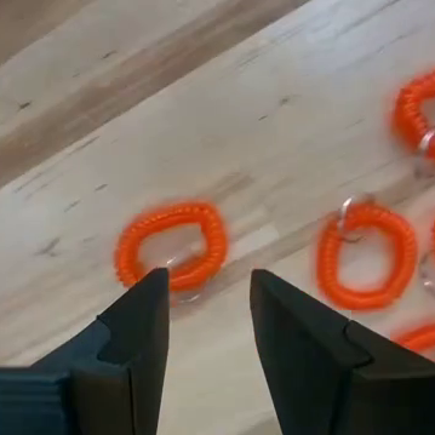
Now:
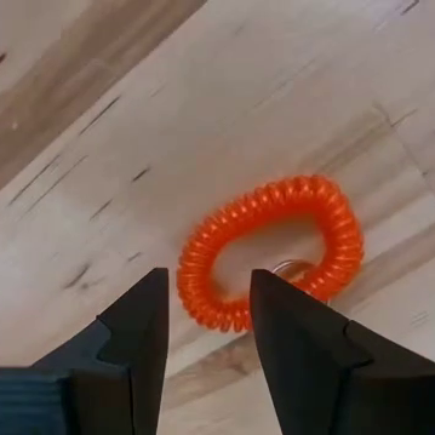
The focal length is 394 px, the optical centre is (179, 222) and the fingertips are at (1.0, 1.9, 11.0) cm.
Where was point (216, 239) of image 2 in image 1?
[141, 234]
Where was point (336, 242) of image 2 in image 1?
[211, 246]
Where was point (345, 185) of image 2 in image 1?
[222, 212]
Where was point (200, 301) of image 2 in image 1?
[126, 271]
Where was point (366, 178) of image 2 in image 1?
[235, 209]
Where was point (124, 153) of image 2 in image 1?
[92, 172]
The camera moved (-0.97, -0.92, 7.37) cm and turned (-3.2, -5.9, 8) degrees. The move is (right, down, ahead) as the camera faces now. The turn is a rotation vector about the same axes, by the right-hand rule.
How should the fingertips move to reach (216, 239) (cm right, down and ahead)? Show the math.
Same point in image 1: (141, 234)
Lens distortion: small
Without the rotation = (141, 234) rotated by (3.2, 5.9, -8) degrees = (182, 214)
Parallax in x = 182 - 216 = -34 px
Pixels from centre = 182 - 179 = 3 px
Depth = (focal length * move right - pixels from centre * move ahead) / parallax = (394 * (-0.97) - 3 * 7.37) / (-34) = (-382.18 - 22.11) / (-34) = -404.29 / (-34) = 11.9 cm
Right of the camera = (x - centre x) * depth / focal length = (216 - 179) * 11.9 / 394 = 1.1 cm
Down from the camera = (y - centre y) * depth / focal length = (239 - 222) * 11.9 / 394 = 0.5 cm
Offset = (right, down, depth) - fingertips = (1.1, 0.5, 11.9) - (1.0, 1.9, 11.0) = (0.1, -1.4, 0.9) cm
If I closed now, would that point be between the fingertips? maybe
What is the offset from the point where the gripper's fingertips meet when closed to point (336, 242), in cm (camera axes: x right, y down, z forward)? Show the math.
Same point in image 1: (211, 246)
Lens distortion: small
Without the rotation = (211, 246) rotated by (3.2, 5.9, -8) degrees = (254, 217)
Parallax in x = 254 - 336 = -82 px
Pixels from centre = 254 - 179 = 75 px
Depth = (focal length * move right - pixels from centre * move ahead) / parallax = (394 * (-0.97) - 75 * 7.37) / (-82) = (-382.18 - 552.75) / (-82) = -934.93 / (-82) = 11.4 cm
Right of the camera = (x - centre x) * depth / focal length = (336 - 179) * 11.4 / 394 = 4.5 cm
Down from the camera = (y - centre y) * depth / focal length = (242 - 222) * 11.4 / 394 = 0.6 cm
Offset = (right, down, depth) - fingertips = (4.5, 0.6, 11.4) - (1.0, 1.9, 11.0) = (3.5, -1.3, 0.4) cm
If I closed now, would that point be between the fingertips? maybe
